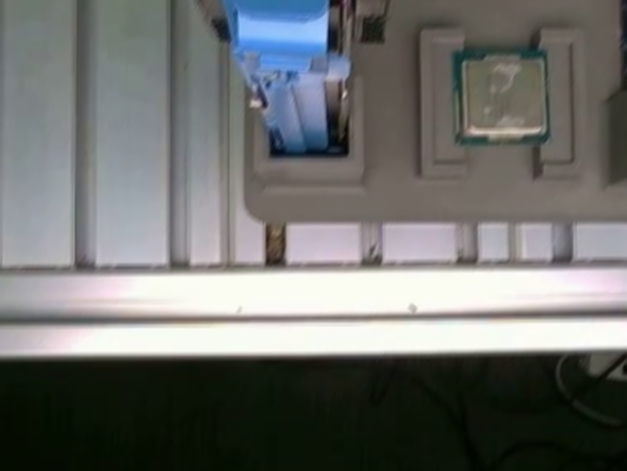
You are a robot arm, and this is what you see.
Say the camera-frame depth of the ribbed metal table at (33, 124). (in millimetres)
280 mm

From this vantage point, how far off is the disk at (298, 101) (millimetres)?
176 mm

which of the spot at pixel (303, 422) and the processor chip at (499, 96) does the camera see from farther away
the spot at pixel (303, 422)

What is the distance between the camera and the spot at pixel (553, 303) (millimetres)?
267 mm

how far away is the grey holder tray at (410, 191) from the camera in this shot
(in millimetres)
263 mm

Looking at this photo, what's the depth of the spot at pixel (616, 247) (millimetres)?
267 mm

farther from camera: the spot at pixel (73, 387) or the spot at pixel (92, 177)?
the spot at pixel (73, 387)

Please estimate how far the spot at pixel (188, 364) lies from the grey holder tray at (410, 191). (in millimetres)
897 mm

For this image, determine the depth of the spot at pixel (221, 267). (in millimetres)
272 mm

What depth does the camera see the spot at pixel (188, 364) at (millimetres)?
1092 mm

